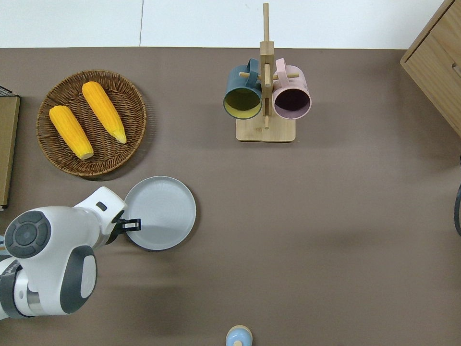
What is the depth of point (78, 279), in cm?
53.2
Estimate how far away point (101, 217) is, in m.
0.64
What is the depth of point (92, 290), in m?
0.57
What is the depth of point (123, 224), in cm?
73.9
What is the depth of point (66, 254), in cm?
52.8
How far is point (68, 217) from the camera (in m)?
0.54
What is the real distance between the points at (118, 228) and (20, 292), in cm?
21.9
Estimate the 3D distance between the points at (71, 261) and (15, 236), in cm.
8.5
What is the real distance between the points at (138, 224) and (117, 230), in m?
0.05
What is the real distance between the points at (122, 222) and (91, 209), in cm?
11.0
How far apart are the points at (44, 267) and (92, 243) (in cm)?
11.2
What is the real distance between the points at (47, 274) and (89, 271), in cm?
6.5
